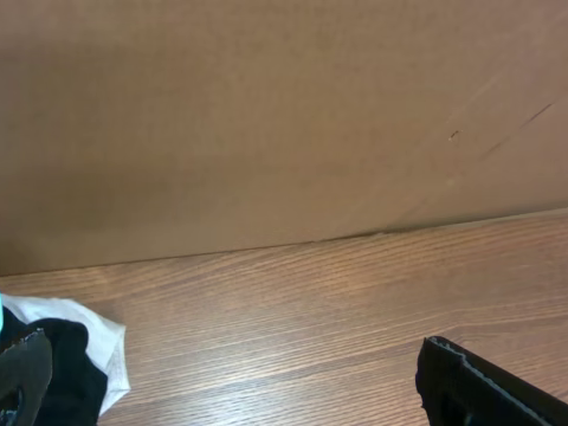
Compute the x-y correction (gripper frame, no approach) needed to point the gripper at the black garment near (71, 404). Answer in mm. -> Move 137 mm left and 209 mm down.
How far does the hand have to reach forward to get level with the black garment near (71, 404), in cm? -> Estimated 14.4 cm.
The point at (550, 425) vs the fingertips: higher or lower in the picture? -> The point at (550, 425) is lower in the picture.
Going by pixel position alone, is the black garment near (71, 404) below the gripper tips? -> Yes.
